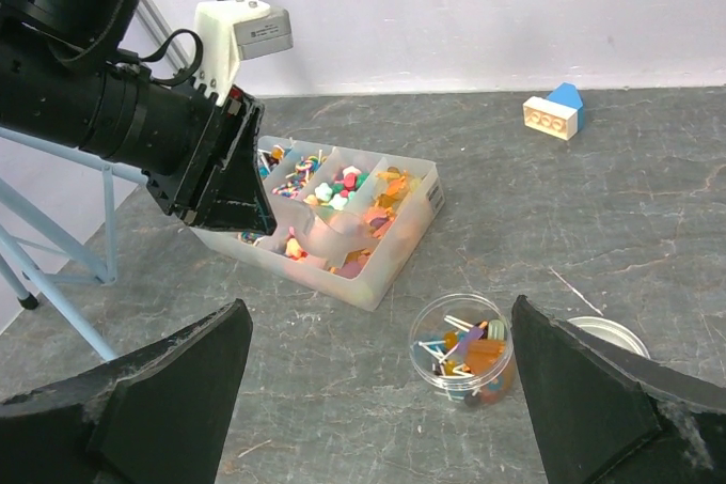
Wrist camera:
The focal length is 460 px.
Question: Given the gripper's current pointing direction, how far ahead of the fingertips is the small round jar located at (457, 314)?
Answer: 15.6 cm.

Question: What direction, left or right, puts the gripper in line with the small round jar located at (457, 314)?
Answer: Right.

